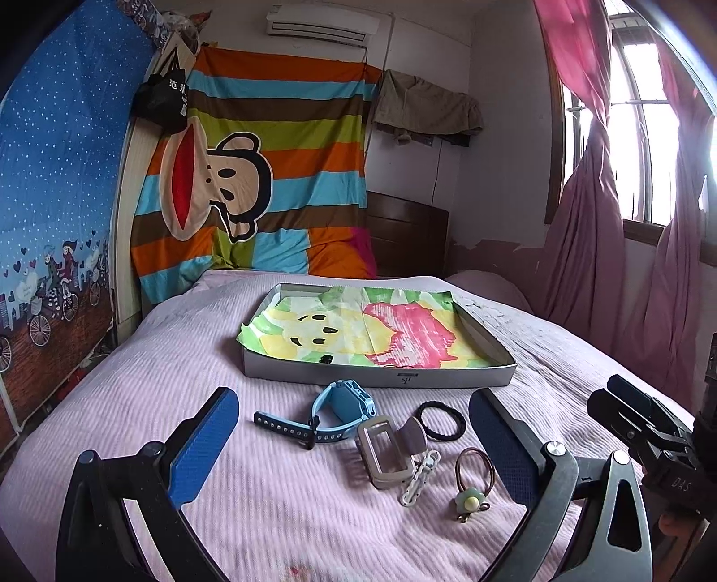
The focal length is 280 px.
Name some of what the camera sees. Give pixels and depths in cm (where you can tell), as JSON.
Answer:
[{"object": "blue watch", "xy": [332, 414], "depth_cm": 25.9}, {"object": "white clip", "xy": [419, 481], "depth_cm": 20.0}, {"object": "green flower", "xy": [470, 501], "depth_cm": 16.3}, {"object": "black hair tie", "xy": [440, 420]}, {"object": "wooden headboard", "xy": [408, 237], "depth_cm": 179.5}, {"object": "striped monkey blanket", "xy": [251, 179], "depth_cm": 134.0}]

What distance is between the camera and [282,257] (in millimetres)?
1270

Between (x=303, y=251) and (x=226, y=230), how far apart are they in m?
0.408

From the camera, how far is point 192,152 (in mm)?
1079

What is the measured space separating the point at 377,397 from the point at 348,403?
0.158 feet

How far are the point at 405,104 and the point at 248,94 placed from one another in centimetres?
102.9

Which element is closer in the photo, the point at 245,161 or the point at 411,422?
the point at 411,422

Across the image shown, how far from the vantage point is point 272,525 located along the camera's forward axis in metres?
0.127

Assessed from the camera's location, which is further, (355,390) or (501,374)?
(501,374)

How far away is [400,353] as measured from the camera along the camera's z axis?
38.2 centimetres

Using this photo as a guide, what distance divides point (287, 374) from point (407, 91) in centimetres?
196.3

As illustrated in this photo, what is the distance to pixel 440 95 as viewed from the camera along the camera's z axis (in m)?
1.445

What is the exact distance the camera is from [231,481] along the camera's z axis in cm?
14.5

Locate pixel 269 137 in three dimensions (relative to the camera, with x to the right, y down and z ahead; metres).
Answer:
(-0.501, -1.036, 1.341)

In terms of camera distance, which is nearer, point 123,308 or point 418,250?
point 123,308

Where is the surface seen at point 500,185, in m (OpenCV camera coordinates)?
(0.881, -0.764, 1.369)

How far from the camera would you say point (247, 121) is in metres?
1.259

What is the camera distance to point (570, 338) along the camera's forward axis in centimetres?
46.1
